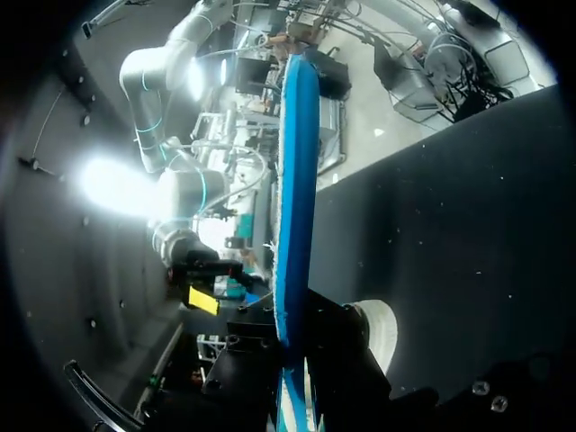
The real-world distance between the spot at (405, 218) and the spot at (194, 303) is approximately 26 centimeters.
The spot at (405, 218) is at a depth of 19 centimeters.
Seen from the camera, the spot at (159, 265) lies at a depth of 412 centimeters.
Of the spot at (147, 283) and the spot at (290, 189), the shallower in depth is the spot at (290, 189).
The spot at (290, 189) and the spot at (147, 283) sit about 507 centimeters from each other.
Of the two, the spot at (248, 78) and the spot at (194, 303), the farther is the spot at (248, 78).
